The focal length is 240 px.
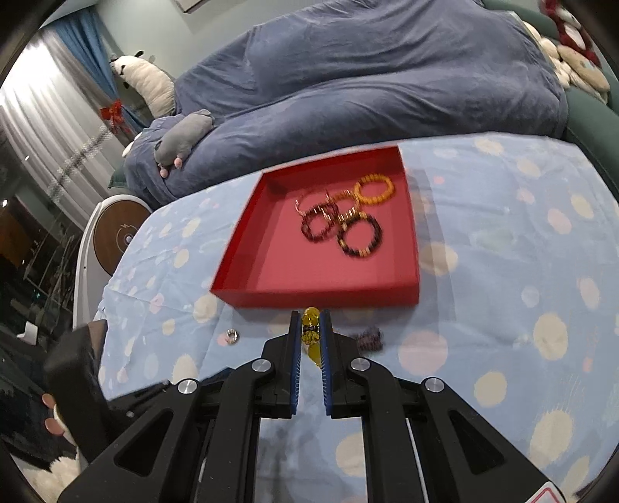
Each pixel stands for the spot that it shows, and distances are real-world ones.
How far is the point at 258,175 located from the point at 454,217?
1.378 feet

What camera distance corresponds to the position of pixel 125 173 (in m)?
1.048

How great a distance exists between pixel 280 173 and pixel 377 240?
220 mm

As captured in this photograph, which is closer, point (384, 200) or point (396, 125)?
point (384, 200)

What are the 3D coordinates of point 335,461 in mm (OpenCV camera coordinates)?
(23, 187, 165)

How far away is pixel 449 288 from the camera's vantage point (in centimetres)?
22.1

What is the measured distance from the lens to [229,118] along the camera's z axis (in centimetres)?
121.9

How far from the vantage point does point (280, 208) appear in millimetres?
405

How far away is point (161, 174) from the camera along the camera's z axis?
1.075 metres

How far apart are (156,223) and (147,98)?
5.003 feet

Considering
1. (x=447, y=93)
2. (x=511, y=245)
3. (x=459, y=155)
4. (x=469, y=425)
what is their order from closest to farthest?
(x=469, y=425), (x=511, y=245), (x=459, y=155), (x=447, y=93)

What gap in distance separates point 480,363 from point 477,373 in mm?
11

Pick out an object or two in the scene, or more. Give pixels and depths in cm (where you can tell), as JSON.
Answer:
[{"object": "tray", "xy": [320, 298], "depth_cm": 23.9}, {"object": "white disc-shaped appliance", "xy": [112, 239], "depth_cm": 94.9}, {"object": "yellow bead bracelet", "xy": [310, 328]}]

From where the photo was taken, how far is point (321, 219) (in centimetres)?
35.2

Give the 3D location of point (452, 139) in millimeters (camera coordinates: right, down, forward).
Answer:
(267, -227, 352)

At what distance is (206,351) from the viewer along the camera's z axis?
29.0 centimetres

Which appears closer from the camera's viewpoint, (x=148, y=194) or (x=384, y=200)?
(x=384, y=200)

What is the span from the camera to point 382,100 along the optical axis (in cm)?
68.2
